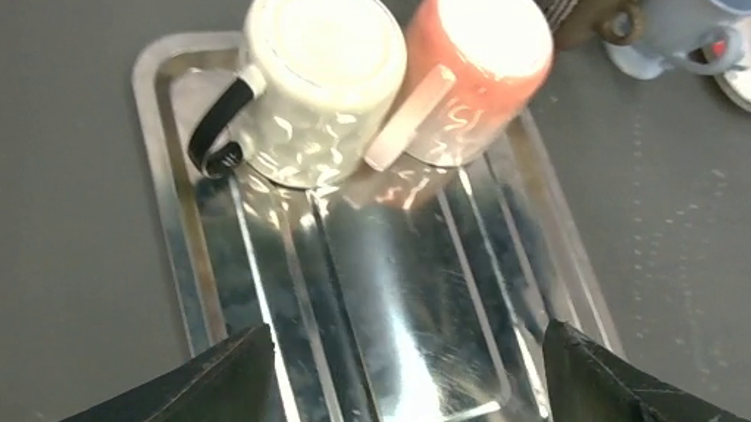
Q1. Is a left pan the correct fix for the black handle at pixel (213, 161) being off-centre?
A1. Yes

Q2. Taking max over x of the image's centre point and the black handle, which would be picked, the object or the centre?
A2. The centre

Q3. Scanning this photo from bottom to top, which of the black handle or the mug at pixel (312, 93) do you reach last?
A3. The mug

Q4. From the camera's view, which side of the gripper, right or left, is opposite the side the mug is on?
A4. Right

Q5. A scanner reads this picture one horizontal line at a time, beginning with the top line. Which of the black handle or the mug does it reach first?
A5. The mug

